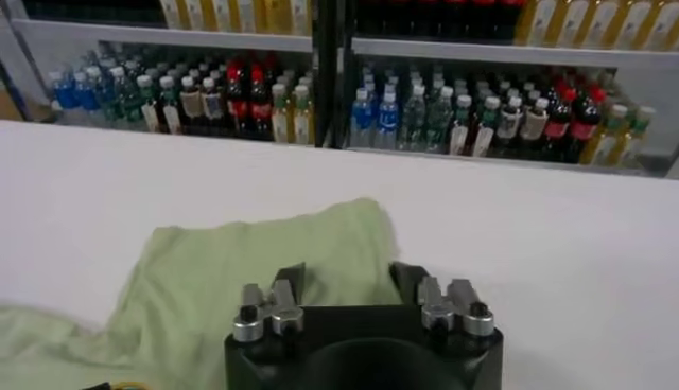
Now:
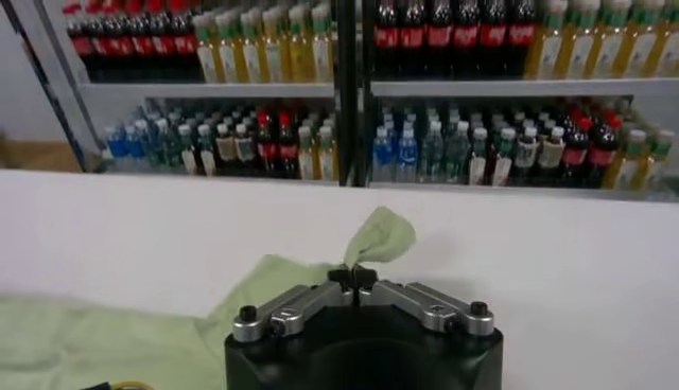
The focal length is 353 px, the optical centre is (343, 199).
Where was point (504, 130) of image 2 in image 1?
[488, 99]
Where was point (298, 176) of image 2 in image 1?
[271, 138]
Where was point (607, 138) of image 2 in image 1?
[589, 112]
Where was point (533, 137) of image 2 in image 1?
[517, 107]
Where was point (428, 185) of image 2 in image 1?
[407, 153]
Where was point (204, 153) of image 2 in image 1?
[167, 108]
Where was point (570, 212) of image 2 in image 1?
[572, 188]
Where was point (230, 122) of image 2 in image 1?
[197, 75]
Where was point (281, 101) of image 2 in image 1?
[254, 53]
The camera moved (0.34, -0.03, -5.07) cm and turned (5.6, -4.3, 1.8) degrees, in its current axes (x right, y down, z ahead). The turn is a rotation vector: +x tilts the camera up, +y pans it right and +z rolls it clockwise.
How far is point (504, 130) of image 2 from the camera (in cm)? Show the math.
Match in image 1: (488, 99)
Lens distortion: small
Without the rotation = (488, 99) rotated by (-5.6, 4.3, -1.8) degrees = (513, 128)
Disparity in x = 513 - 504 = 9 px, too small to triangulate
Depth ≈ 105.9 cm
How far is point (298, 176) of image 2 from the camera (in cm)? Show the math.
Match in image 1: (271, 138)
Lens distortion: small
Without the rotation = (271, 138) rotated by (-5.6, 4.3, -1.8) degrees = (298, 175)
Disparity in y = 175 - 176 = -1 px, too small to triangulate
Depth ≈ 124.6 cm
